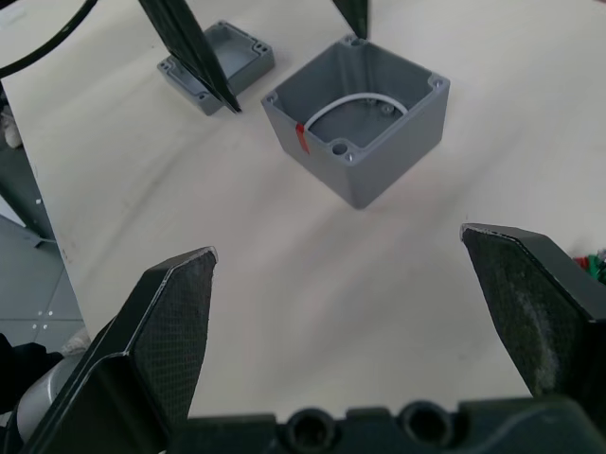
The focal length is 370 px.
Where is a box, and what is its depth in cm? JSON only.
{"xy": [360, 128], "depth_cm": 23.1}
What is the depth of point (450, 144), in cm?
22.5
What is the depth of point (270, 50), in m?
0.275
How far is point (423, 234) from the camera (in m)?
0.196
